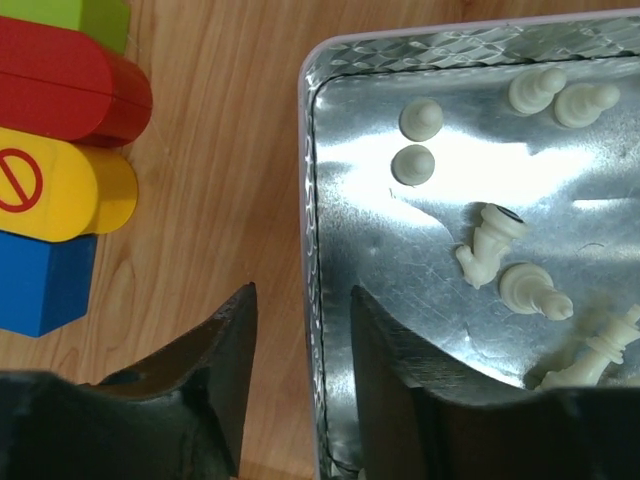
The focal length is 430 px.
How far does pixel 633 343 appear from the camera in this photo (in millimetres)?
174

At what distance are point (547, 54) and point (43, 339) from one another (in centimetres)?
24.4

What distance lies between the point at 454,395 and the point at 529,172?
134 millimetres

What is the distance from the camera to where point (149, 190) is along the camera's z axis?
0.187 meters

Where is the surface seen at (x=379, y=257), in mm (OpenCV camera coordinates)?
(24, 7, 180)

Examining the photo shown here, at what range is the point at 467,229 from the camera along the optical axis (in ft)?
0.575

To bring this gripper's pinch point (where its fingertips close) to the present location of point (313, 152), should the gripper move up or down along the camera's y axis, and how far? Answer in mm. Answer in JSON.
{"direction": "up", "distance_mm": 53}

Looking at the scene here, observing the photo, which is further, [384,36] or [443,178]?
[443,178]

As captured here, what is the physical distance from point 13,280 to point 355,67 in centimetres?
15.3

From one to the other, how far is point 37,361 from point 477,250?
206mm

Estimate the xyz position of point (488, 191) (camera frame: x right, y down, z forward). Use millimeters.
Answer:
(66, -19, 173)

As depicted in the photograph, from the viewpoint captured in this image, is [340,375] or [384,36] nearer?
[384,36]

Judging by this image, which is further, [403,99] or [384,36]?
[403,99]

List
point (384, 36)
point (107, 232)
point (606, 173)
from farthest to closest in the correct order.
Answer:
point (107, 232), point (606, 173), point (384, 36)

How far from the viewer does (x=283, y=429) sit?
19.6cm

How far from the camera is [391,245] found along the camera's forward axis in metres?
0.179

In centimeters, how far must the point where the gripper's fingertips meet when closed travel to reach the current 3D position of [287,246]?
4.1

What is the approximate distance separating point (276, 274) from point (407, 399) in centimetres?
12.5

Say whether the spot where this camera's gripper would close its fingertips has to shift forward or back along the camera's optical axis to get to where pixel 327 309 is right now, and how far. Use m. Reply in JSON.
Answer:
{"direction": "forward", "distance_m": 0.033}

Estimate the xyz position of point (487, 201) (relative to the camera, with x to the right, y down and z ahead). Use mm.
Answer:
(66, -15, 173)

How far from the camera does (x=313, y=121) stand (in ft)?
0.561

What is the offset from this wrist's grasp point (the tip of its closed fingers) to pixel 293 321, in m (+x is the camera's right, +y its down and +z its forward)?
(-0.006, 0.017, 0.041)

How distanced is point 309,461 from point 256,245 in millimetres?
103

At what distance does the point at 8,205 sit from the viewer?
0.158 m

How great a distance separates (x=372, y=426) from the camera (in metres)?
0.099

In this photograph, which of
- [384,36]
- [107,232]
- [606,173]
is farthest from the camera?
[107,232]

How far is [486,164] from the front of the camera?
17.2 centimetres
